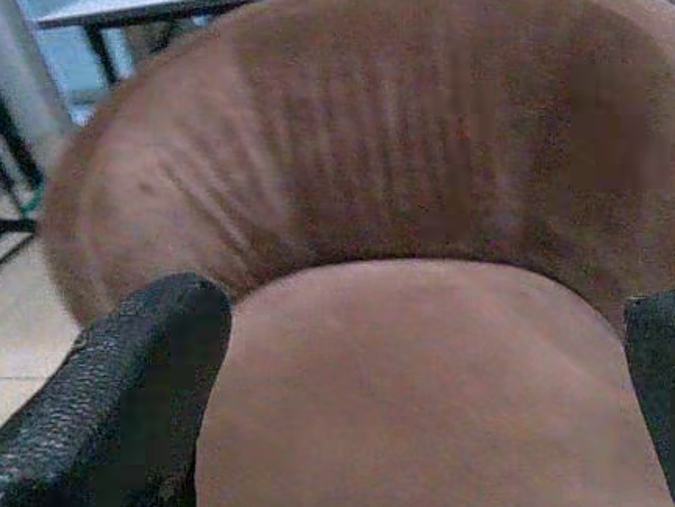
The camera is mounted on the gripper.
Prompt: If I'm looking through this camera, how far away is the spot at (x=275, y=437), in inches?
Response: Looking through the camera, the spot at (x=275, y=437) is about 25.7 in away.

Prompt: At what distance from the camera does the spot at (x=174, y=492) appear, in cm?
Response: The distance between the lens and the spot at (x=174, y=492) is 8.0 cm.

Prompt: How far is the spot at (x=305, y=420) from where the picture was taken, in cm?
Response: The camera is separated from the spot at (x=305, y=420) by 66.4 cm.

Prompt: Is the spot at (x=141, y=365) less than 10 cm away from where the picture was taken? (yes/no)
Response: Yes

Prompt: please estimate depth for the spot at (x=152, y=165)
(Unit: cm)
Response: Relative to the camera, the spot at (x=152, y=165) sits at a depth of 82.2 cm.

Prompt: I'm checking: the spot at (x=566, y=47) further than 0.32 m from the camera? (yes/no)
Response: Yes

